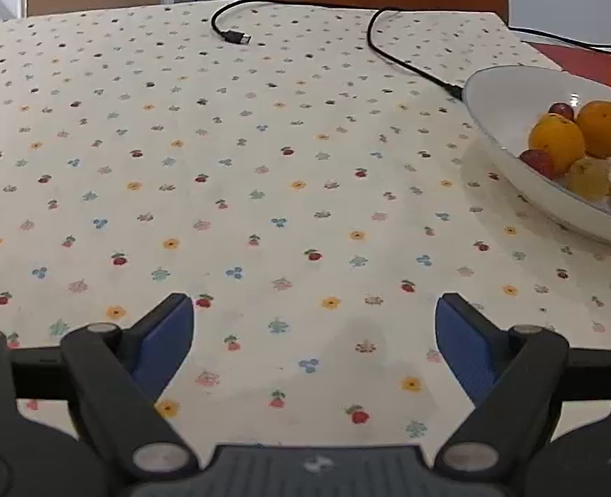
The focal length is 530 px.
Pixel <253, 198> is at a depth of 0.274 meters.
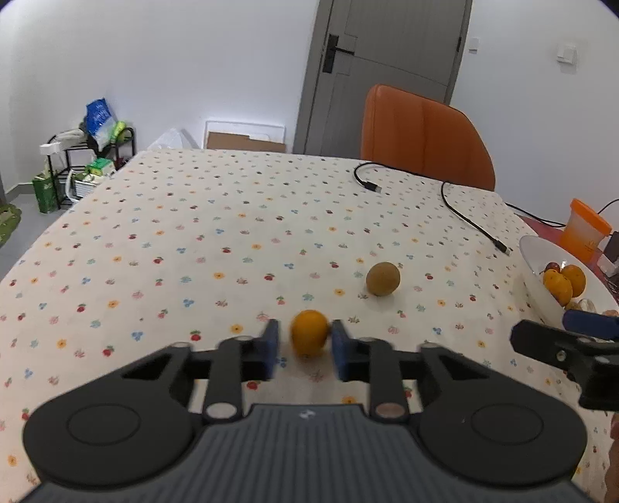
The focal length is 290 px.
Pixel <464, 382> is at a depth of 0.066 meters.
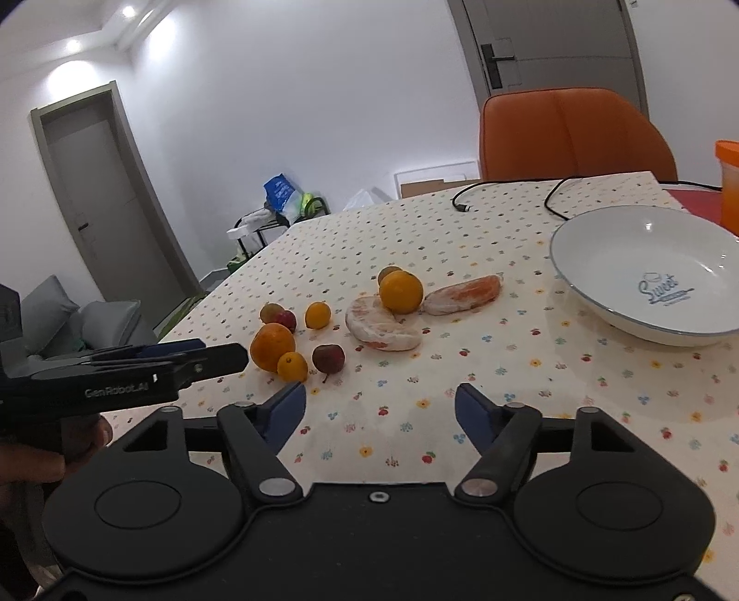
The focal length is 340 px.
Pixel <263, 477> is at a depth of 0.059 meters.
